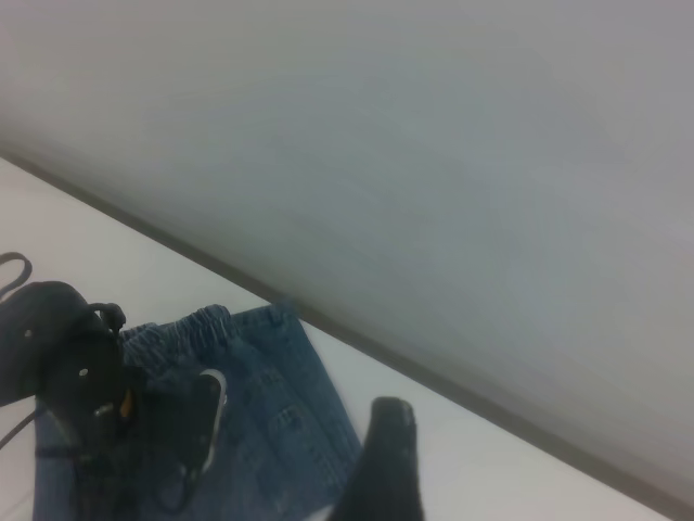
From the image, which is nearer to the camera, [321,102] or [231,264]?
[321,102]

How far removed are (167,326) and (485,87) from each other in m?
0.450

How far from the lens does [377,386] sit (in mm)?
724

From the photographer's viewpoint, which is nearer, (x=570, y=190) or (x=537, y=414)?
(x=570, y=190)

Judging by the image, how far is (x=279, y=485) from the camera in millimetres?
646

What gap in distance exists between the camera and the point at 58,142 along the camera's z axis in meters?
0.883

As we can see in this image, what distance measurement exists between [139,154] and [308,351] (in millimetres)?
313

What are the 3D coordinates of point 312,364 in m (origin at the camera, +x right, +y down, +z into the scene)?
(-0.032, 0.108, 0.742)

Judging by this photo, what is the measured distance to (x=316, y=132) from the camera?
2.027 feet

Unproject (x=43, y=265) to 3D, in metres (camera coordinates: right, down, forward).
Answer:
(-0.359, -0.003, 0.805)

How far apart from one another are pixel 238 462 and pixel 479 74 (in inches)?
16.85

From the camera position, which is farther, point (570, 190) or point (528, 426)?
point (528, 426)

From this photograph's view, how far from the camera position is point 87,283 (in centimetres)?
79.2

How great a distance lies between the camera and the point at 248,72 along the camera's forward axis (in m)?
0.602

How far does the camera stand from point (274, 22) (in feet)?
1.792

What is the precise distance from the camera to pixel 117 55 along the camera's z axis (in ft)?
2.223

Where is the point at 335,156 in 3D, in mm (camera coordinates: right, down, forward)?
(-5, -106, 628)

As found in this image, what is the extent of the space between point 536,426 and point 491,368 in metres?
0.082

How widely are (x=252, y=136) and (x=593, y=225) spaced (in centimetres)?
33.6

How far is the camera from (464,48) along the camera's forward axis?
481mm

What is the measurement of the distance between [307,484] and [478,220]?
30.4 centimetres
